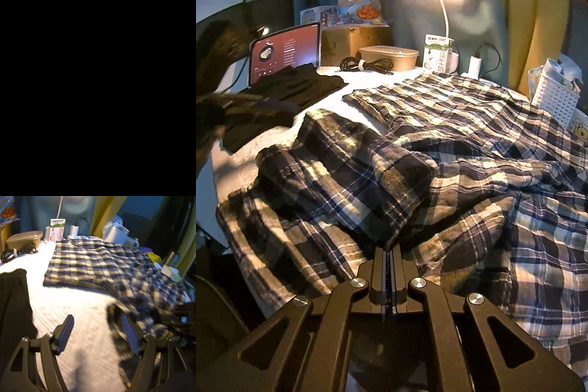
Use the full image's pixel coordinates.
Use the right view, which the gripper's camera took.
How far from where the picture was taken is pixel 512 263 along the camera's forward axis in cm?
9.6

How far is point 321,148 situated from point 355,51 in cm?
47.5

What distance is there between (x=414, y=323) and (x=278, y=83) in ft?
1.646

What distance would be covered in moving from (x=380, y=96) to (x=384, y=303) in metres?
0.303

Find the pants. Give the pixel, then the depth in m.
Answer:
(448, 169), 0.148 m

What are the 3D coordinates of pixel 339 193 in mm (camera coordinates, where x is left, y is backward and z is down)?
(38, -128, -1)

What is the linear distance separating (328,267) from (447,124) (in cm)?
20.5

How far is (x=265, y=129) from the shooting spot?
0.242 metres

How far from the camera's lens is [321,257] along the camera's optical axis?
0.345 ft

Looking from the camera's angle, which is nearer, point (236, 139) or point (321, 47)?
point (236, 139)

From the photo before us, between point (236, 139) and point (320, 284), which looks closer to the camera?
point (320, 284)

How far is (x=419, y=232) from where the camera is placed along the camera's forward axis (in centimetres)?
11.3

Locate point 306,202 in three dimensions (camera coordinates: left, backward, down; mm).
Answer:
(63, -127, 5)

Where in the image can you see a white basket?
(557, 93)

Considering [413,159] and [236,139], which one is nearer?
[413,159]

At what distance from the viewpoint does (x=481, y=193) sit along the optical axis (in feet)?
0.416

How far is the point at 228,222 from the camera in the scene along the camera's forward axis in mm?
113

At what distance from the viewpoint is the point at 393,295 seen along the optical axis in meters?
0.072

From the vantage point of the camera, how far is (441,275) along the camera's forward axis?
99mm
